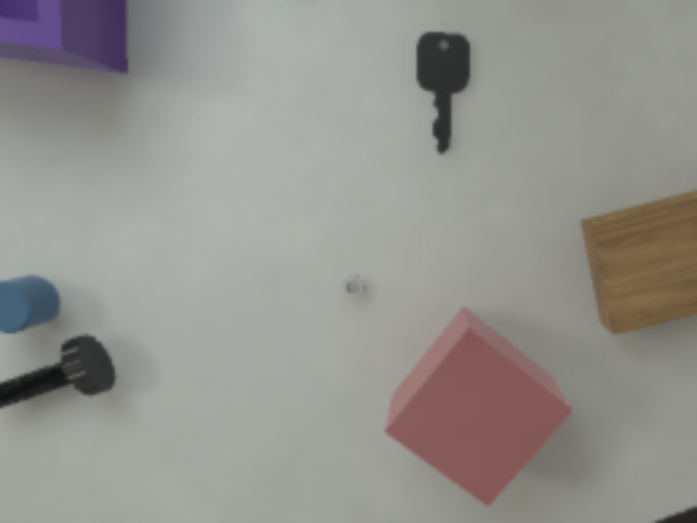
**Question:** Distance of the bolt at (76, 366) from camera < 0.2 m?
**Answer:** No.

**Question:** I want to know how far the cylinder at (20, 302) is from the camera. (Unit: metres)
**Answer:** 0.350 m.

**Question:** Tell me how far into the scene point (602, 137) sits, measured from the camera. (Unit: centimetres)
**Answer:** 33.7 cm.

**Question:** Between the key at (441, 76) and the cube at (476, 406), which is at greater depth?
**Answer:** The key.

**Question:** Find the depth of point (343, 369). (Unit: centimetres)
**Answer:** 36.3 cm.

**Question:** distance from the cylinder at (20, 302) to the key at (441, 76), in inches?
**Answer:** 8.5 in.

